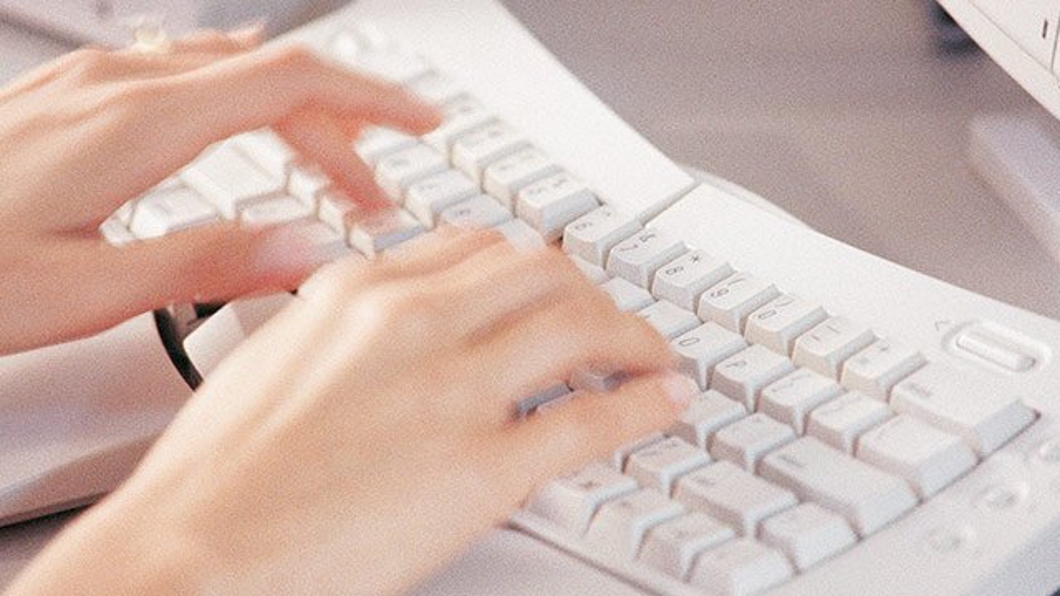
### Quick question, how long is the keycap at (838, 484)?
(A) 62 mm
(B) 39 mm
B

### the depth at the keycap at (838, 484)?
(A) 455 mm
(B) 921 mm
(C) 647 mm
(D) 320 mm
C

